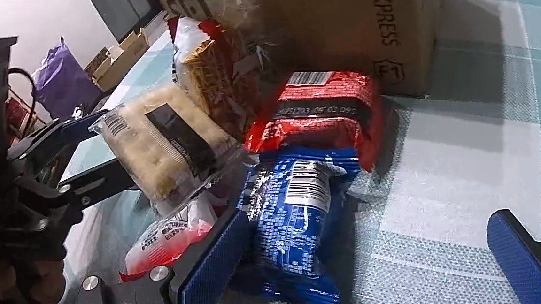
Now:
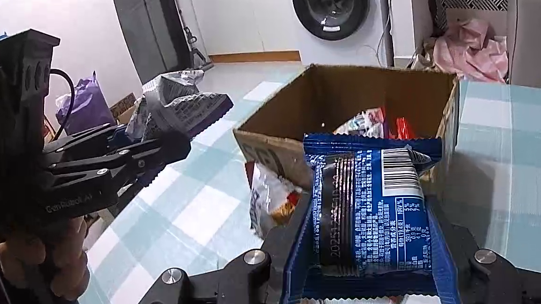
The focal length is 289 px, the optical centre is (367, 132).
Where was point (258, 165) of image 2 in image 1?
[182, 19]
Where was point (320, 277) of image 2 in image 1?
on the gripper
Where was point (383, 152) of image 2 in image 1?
moved
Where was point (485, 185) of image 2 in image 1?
[490, 21]
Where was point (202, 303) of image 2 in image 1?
on the gripper
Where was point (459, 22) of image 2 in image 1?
out of view
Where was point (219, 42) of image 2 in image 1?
out of view
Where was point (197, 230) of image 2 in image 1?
hidden
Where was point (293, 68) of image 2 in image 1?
out of view
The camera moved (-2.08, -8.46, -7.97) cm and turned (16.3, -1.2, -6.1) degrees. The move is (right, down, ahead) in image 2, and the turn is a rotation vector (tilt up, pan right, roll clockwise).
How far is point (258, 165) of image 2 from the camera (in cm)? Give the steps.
Match in image 1: (182, 19)
Lens distortion: too large to triangulate
Estimated depth ≈ 28.5 cm
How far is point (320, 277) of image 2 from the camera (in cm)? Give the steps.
Match in image 1: it moves with the camera, so can't triangulate
Estimated depth ≈ 9.3 cm
